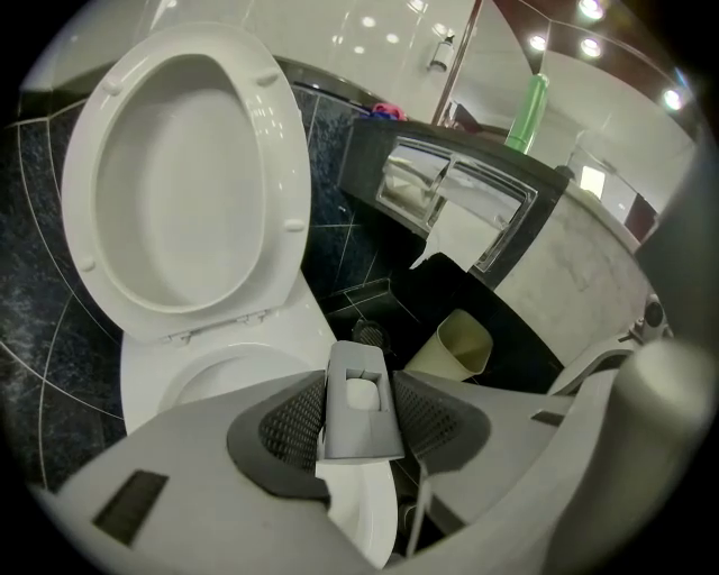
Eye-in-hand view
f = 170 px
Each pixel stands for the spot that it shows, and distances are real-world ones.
**How distant is pixel (319,377) from pixel (218,329)? Reply in plain English.**
Pixel (218,329) and pixel (319,377) sit about 273 millimetres from each other.

**Please determine how far apart pixel (249,286) and pixel (491,240) are. Reply in plain English.**
The vector from pixel (249,286) to pixel (491,240) has a length of 369 millimetres.

**Of the two, pixel (218,329) and pixel (247,253), which one is farther back? Reply in plain English.**
Measured from the camera, the farther of pixel (218,329) and pixel (247,253) is pixel (218,329).

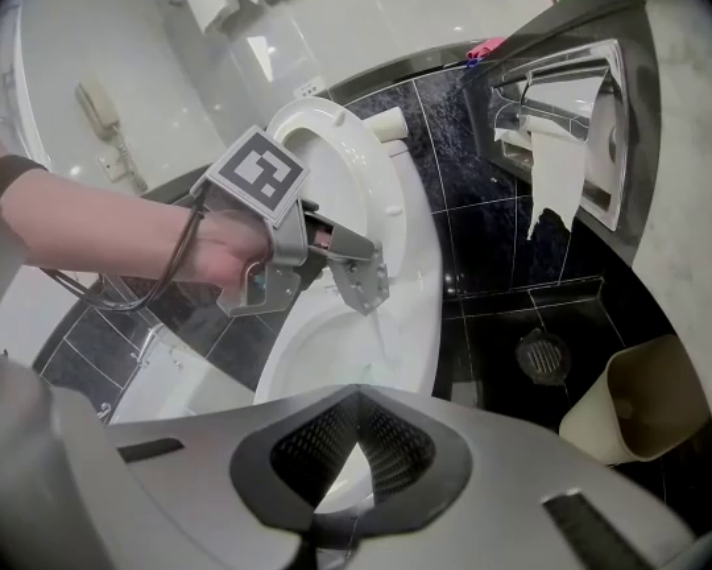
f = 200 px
**How distant is pixel (355,251) from pixel (263,318)? Reply in plain English.**
Pixel (263,318) and pixel (355,251) sit about 642 millimetres from each other.

**Please determine how far apart pixel (468,343) and pixel (274,392) are. Reply in plain English.**
The vector from pixel (468,343) to pixel (274,392) has a length of 665 millimetres.

**Of the two, pixel (179,314) and pixel (355,251), which one is farther back? Reply in plain English.**
Measured from the camera, the farther of pixel (179,314) and pixel (355,251) is pixel (179,314).

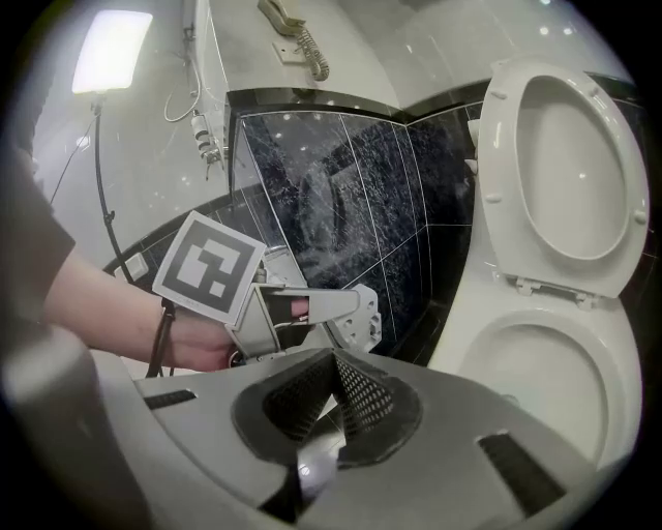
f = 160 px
**How distant is pixel (231,329) from pixel (236,263)? Reply in plain English.**
Pixel (236,263) and pixel (231,329) sit about 46 millimetres from each other.

**Please determine how far apart pixel (243,360) and pixel (308,319) are. Reply in plain English.**
The vector from pixel (243,360) to pixel (308,319) has a length of 69 millimetres.

**Of the two, pixel (418,182) and pixel (198,302), which one is farther back? Reply in plain English.**
Measured from the camera, the farther of pixel (418,182) and pixel (198,302) is pixel (418,182).

